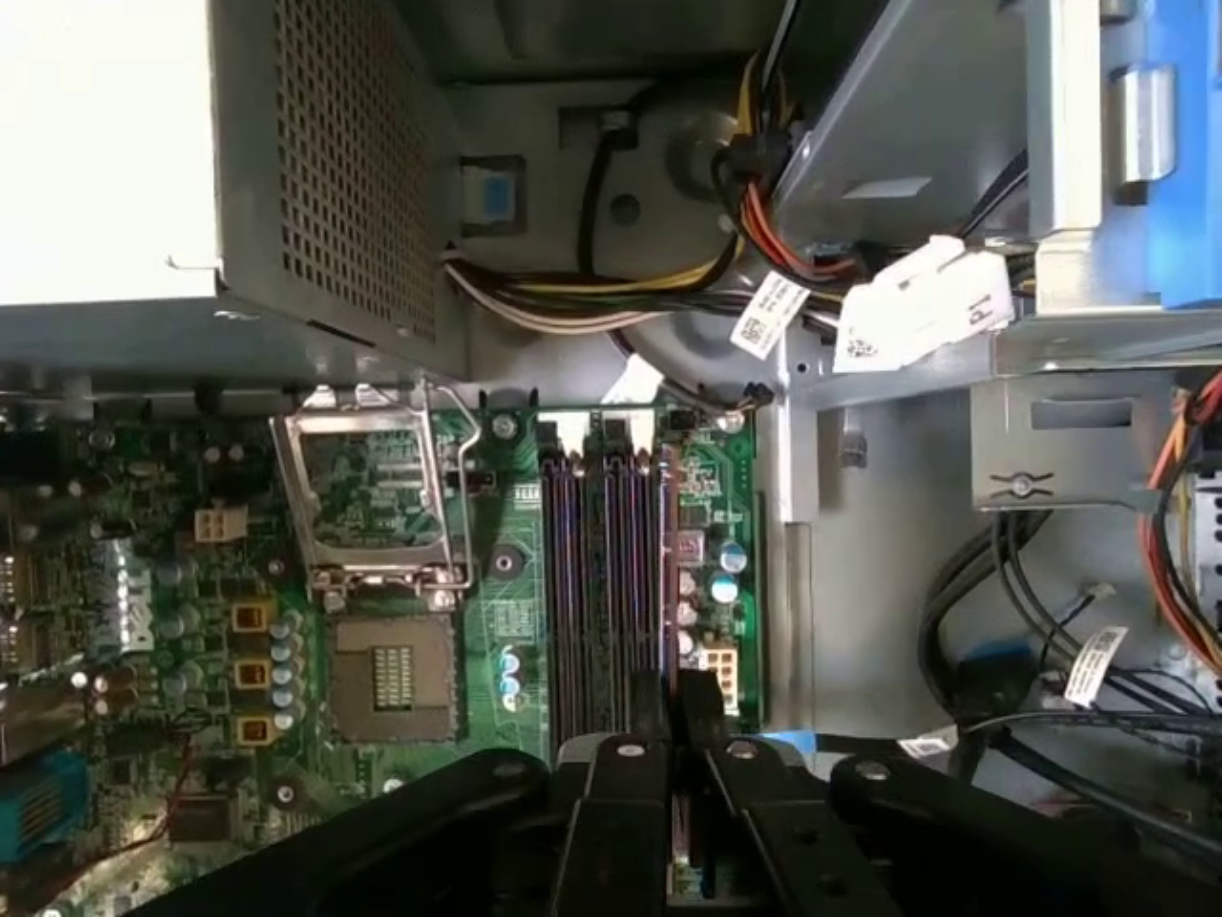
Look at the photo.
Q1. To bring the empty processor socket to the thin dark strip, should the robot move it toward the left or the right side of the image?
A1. Right

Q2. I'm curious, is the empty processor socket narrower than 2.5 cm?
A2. No

